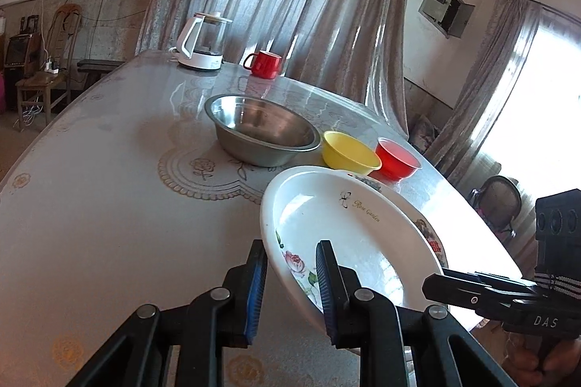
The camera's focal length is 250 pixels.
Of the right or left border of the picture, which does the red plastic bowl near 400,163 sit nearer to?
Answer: Right
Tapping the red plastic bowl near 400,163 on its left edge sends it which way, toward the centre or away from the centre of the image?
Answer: Away from the centre
